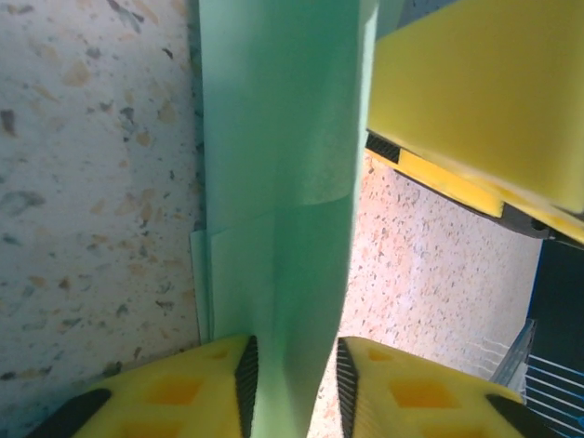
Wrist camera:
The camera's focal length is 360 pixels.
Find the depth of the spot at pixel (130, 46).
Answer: About 6.3 cm.
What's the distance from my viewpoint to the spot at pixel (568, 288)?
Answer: About 54.1 cm.
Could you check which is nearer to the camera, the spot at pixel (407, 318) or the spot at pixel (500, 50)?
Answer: The spot at pixel (500, 50).
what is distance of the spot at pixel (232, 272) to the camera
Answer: About 8.4 cm.
